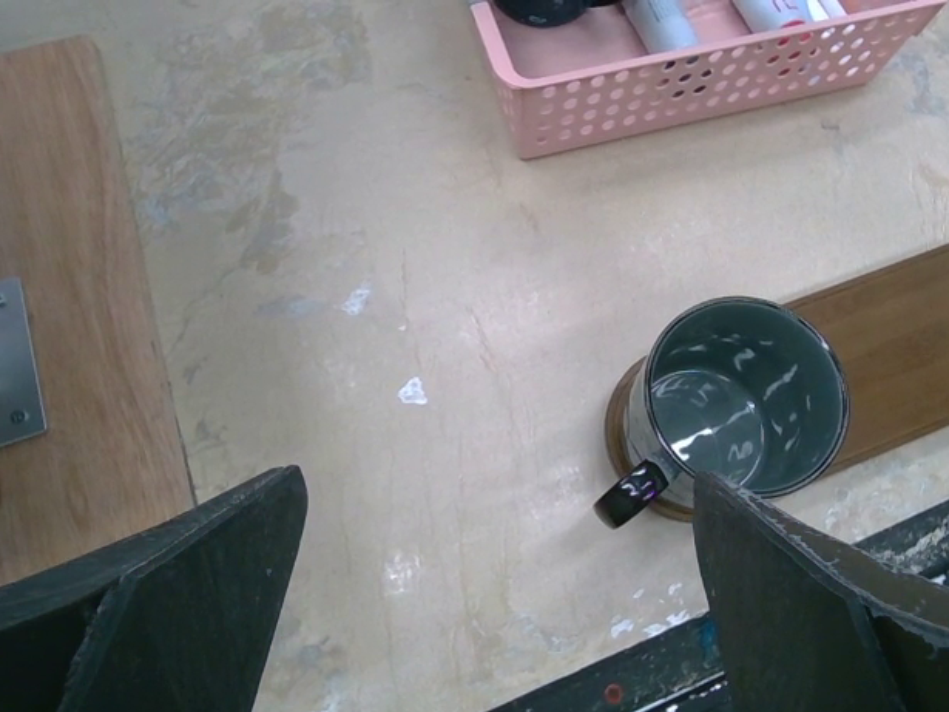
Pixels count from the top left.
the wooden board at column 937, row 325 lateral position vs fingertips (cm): right by 25.2
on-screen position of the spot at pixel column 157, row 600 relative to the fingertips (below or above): below
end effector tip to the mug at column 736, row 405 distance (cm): 24.0
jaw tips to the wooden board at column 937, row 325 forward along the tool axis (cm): 20.6
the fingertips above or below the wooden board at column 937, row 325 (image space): below
